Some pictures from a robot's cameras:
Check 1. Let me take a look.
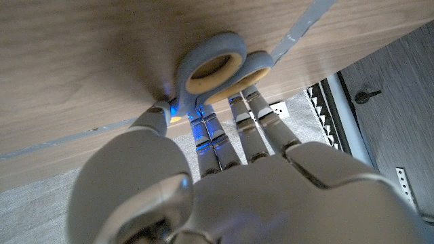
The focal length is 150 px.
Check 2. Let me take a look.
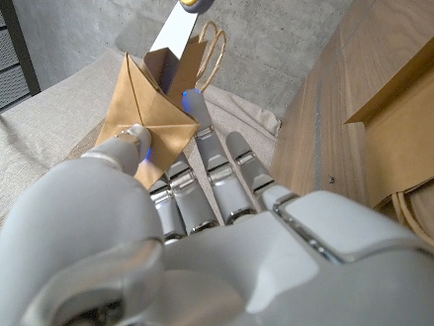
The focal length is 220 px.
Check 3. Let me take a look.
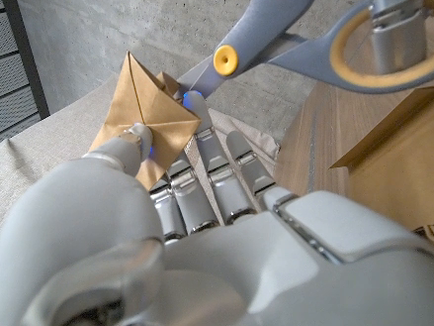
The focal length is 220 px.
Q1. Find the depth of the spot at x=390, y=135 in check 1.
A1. Somewhere near 99.9 cm.

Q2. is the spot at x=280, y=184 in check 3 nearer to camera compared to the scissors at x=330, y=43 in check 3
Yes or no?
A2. No.

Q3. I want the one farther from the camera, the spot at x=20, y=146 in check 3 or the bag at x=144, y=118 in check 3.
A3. The spot at x=20, y=146 in check 3 is further.

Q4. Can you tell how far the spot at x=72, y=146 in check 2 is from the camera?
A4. The depth is 58.6 cm.

